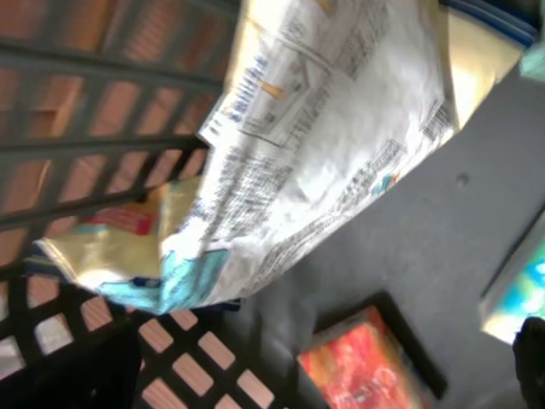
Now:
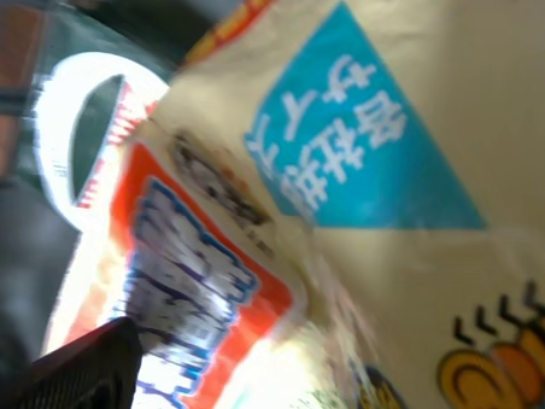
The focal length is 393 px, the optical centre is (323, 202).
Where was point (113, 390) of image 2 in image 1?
on the gripper
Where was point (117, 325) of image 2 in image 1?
on the gripper
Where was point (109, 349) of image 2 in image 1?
on the gripper
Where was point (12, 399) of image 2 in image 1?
on the gripper
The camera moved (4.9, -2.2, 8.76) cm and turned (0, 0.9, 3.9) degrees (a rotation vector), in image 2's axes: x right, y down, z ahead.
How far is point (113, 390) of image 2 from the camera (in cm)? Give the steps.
In image 1: it moves with the camera, so can't triangulate
Depth by eye ≈ 8.8 cm
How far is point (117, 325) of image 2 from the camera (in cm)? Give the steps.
In image 1: it moves with the camera, so can't triangulate
Depth by eye ≈ 9.0 cm
